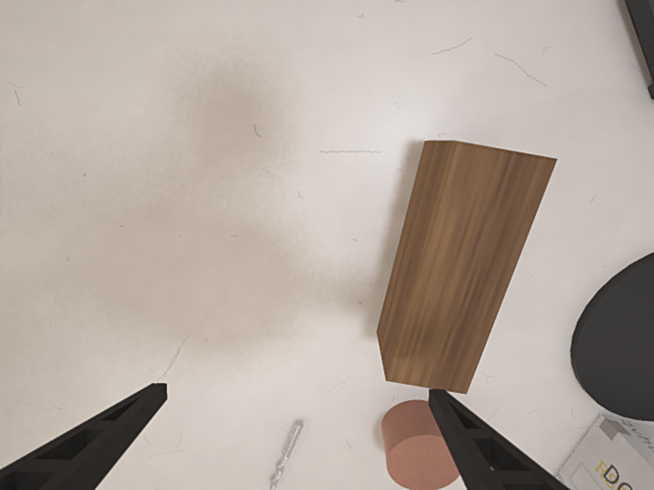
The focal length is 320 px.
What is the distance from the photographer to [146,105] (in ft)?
0.439

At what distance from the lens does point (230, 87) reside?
130mm

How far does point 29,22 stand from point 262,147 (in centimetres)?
10.2

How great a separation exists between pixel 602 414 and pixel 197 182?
0.801ft

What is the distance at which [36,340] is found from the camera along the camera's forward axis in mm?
173

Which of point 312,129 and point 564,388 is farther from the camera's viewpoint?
point 564,388

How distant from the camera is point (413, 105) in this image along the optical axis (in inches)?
5.11

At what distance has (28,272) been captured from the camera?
16.1cm

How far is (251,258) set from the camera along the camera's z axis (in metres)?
0.153

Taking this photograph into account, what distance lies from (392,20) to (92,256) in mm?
172

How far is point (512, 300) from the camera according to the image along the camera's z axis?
15.5cm

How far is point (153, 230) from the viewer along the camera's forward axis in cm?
15.1

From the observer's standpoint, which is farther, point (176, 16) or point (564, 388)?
point (564, 388)

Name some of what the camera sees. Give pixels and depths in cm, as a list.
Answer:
- block (456,259): 11.0 cm
- cylinder (416,447): 15.7 cm

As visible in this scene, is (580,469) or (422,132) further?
(580,469)

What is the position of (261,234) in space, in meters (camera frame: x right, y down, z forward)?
(-0.031, -0.005, 0.150)

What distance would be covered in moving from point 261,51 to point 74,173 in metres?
0.101

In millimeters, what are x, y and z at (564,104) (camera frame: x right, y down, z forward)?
(96, -56, 128)
